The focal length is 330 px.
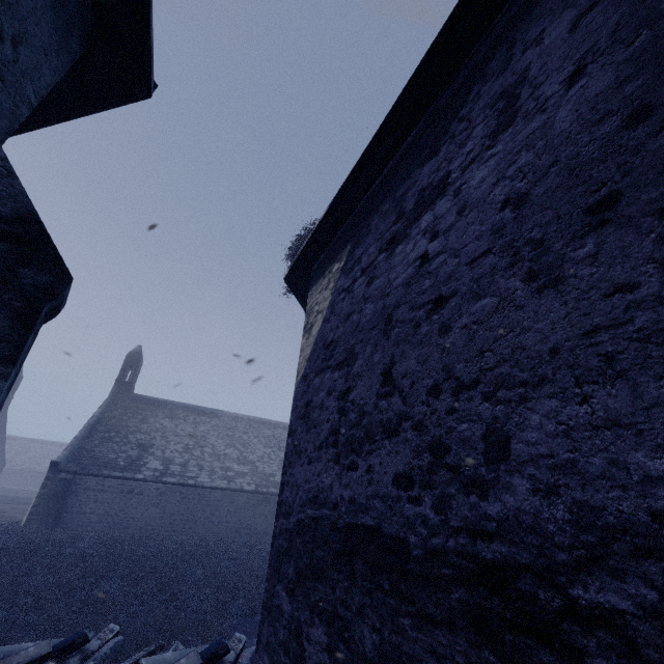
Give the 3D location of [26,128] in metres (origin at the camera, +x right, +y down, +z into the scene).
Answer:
(-4.53, -3.02, 4.93)

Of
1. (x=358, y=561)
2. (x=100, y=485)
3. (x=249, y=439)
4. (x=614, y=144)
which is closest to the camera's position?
(x=614, y=144)

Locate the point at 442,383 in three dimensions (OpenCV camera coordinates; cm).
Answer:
(94, 43, 281)

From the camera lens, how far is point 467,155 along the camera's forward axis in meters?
3.36

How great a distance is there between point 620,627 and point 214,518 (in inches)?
946

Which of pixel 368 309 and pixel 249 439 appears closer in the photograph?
pixel 368 309

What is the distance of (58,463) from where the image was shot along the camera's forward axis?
18531 millimetres

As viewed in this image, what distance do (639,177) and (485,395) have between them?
1.57 meters

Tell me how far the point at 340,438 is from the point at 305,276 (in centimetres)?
459

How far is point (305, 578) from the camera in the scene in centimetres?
394

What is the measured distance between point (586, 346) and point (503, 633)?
1.70 m

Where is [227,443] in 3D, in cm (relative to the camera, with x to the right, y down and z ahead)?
(-818, 875, 2605)

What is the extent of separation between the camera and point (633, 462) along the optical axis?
62.1 inches

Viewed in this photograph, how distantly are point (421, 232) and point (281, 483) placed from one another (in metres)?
4.49

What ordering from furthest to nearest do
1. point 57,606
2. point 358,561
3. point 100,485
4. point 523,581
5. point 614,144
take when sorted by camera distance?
point 100,485 > point 57,606 > point 358,561 > point 614,144 > point 523,581

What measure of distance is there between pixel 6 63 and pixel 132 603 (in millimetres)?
9657

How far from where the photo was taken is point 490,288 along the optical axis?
2.62m

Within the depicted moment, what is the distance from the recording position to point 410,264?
12.4ft

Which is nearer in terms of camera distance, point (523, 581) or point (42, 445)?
point (523, 581)

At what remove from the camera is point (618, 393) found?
1.70 meters

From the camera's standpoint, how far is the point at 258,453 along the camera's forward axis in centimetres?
2631

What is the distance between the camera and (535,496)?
1.92 meters

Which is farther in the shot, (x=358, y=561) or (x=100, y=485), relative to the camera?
(x=100, y=485)
